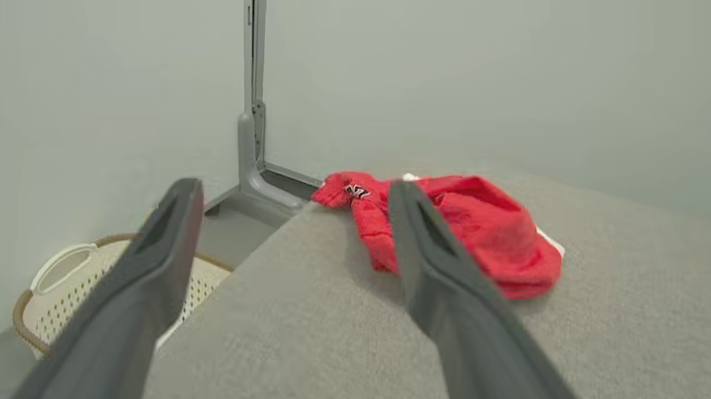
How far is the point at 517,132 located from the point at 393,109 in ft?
0.753

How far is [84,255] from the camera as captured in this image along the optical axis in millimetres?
681

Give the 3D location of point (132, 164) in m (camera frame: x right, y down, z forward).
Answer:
(-0.366, -0.057, 0.714)

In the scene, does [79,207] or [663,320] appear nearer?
[663,320]

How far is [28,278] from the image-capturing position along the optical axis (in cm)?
59.7

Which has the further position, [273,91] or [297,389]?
[273,91]

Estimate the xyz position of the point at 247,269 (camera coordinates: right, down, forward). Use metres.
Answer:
(-0.092, 0.060, 0.390)

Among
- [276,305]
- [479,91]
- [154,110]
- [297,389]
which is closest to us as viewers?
[297,389]

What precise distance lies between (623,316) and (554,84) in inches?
21.02

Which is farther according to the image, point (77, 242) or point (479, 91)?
point (479, 91)

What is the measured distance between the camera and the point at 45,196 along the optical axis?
0.582 m

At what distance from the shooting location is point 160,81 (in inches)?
28.12

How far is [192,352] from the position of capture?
312mm

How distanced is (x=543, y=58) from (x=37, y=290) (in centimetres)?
86.3

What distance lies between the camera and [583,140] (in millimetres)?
827

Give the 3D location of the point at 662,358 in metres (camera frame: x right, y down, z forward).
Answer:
(0.199, 0.104, 0.338)

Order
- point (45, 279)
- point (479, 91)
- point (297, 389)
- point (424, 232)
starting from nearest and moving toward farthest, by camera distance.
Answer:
point (424, 232)
point (297, 389)
point (45, 279)
point (479, 91)

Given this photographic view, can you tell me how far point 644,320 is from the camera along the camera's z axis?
367 mm

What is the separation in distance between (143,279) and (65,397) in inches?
0.88

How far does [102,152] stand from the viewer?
64.9cm

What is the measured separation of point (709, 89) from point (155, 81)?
83.0 cm

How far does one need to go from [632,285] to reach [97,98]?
0.654 metres

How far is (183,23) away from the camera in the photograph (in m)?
0.716
